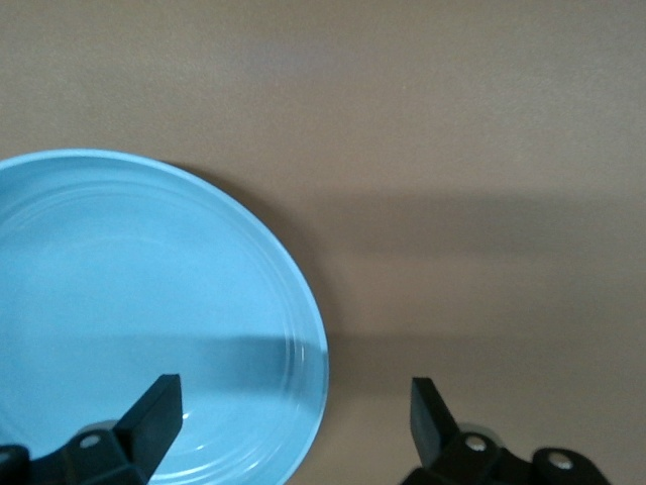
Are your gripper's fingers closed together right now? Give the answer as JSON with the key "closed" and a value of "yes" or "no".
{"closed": "no"}
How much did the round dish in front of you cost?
I can't tell its price from the photo.
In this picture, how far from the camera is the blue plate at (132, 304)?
approx. 19.1 cm
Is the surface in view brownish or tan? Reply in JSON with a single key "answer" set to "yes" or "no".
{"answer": "yes"}
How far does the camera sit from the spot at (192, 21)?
approx. 16.6 cm
